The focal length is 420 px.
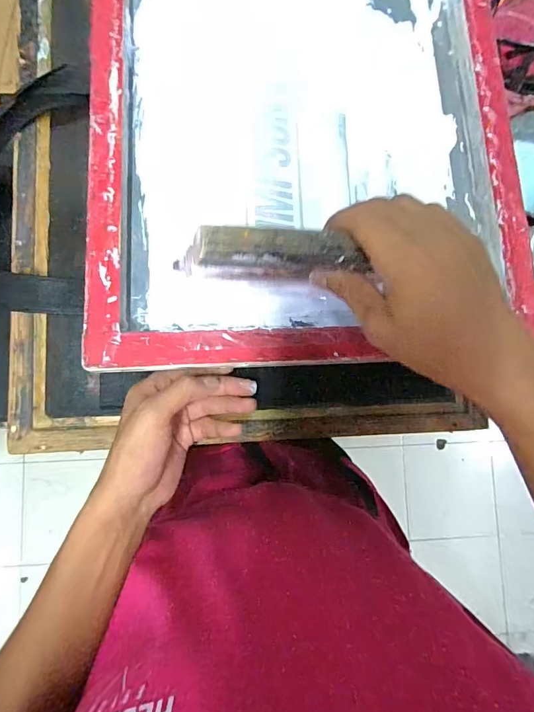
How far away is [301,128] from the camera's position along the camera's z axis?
414 millimetres

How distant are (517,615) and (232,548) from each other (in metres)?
1.541

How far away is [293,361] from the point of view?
363 mm

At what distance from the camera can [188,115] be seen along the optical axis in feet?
1.331

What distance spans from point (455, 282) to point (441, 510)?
156.9cm

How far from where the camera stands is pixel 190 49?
1.347 ft

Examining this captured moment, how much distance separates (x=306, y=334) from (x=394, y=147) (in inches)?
9.18

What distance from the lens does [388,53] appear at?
43.4 cm

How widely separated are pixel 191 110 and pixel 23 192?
195 mm

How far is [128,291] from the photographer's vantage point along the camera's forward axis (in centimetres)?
37.5

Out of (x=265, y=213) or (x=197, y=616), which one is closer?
(x=197, y=616)

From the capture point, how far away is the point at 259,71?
16.32 inches

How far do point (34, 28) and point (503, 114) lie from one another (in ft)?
1.623

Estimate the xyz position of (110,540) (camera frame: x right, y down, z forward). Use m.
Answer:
(-0.118, 0.136, 0.317)

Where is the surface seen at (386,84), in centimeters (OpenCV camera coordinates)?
(12.8, -29.1, 43.0)

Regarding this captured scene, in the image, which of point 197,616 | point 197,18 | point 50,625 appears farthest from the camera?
point 197,18

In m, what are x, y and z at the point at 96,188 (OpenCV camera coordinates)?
(-0.151, -0.149, 0.350)

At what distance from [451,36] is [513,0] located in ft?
0.576

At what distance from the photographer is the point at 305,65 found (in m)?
0.416

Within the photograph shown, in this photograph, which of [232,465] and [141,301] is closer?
[141,301]

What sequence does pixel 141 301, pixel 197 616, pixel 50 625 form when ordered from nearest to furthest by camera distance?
1. pixel 197 616
2. pixel 50 625
3. pixel 141 301

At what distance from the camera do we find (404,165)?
16.76 inches
